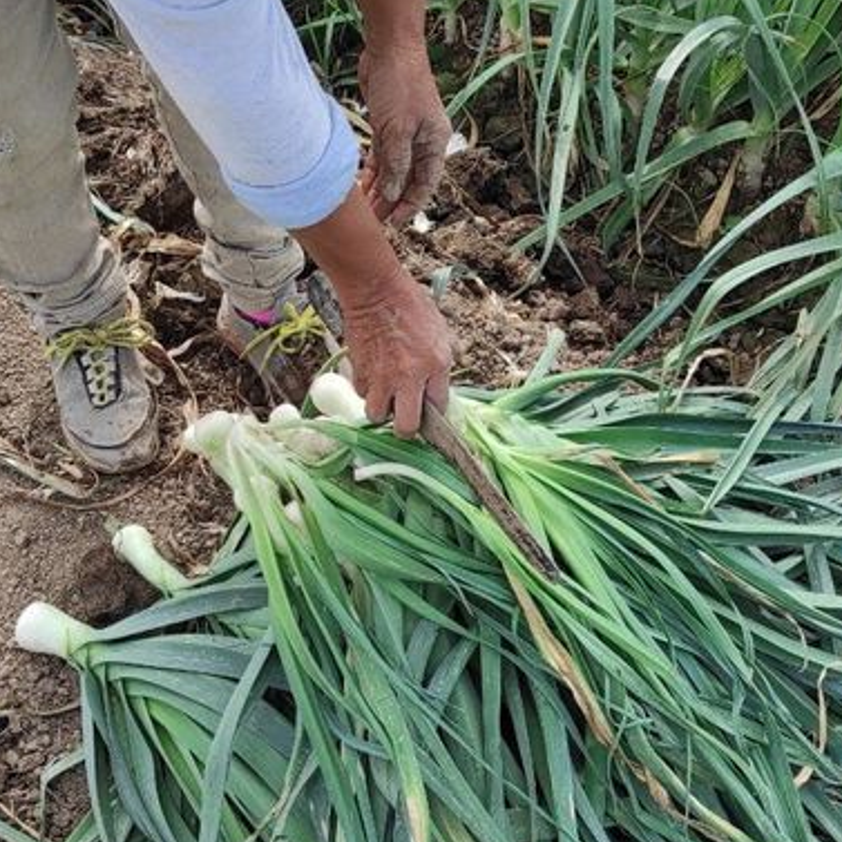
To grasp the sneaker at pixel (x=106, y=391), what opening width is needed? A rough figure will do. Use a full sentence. To fit around the sneaker at pixel (x=106, y=391), the fingers should spread 10 cm.
